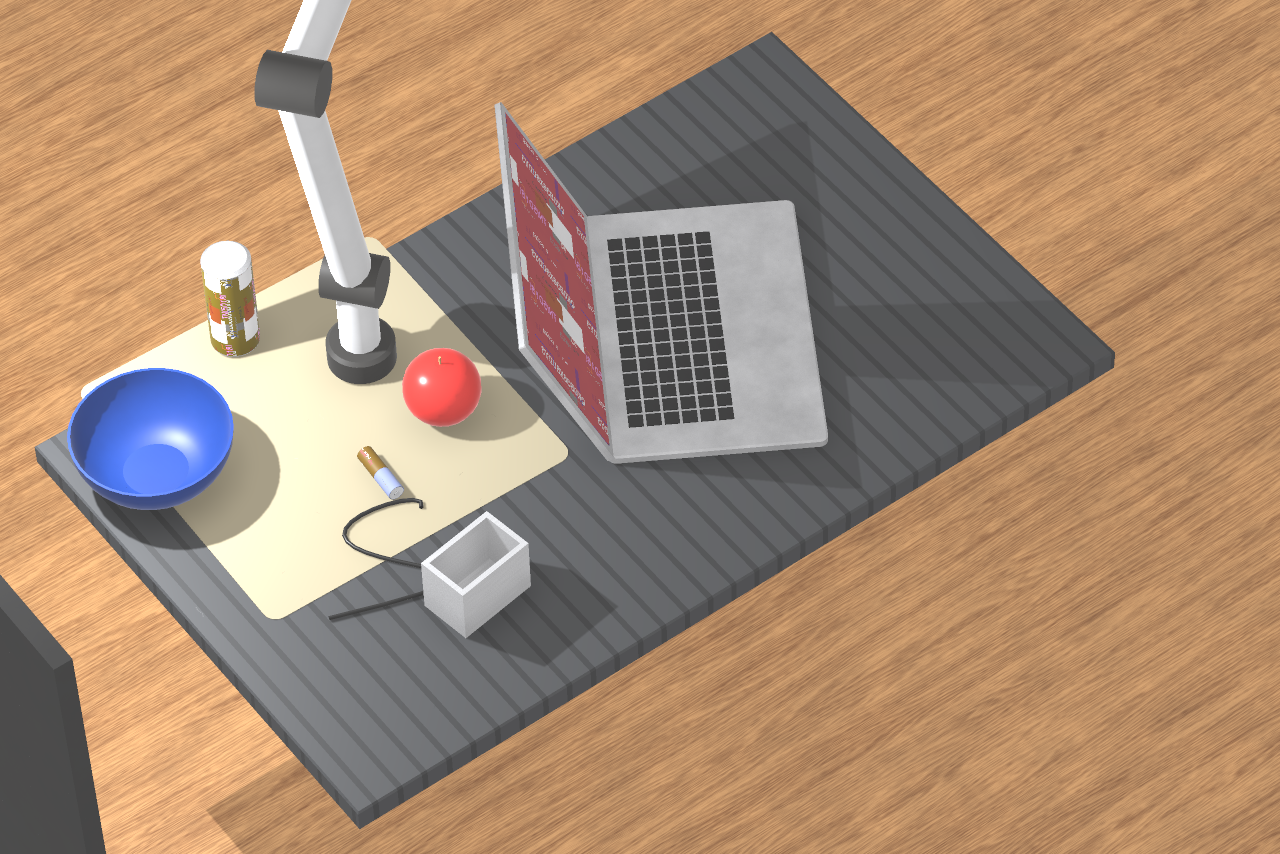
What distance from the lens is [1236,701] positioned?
6.027m

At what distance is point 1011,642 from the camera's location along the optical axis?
239.67 inches

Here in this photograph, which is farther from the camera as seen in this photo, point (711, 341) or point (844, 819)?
point (844, 819)

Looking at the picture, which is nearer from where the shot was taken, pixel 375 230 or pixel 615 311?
pixel 615 311

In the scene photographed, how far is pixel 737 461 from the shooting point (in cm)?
542.9

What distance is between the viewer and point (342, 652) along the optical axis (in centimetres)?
528.2

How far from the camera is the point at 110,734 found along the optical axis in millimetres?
6029

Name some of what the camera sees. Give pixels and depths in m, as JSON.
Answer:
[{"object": "can", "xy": [230, 298], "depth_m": 5.454}]

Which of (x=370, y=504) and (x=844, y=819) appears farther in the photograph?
(x=844, y=819)

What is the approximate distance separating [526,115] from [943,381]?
128.1 cm

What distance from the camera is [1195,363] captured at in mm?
6352

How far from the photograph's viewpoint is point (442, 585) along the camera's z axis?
525.6 centimetres

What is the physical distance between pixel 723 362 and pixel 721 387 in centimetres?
3.4

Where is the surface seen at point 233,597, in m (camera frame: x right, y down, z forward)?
(-0.416, 0.174, 5.329)

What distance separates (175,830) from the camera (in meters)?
5.941

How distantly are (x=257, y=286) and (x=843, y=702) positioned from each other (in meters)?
0.963

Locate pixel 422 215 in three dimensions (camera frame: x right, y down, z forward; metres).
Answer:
(-0.273, -0.265, 6.530)

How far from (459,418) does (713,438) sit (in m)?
0.266
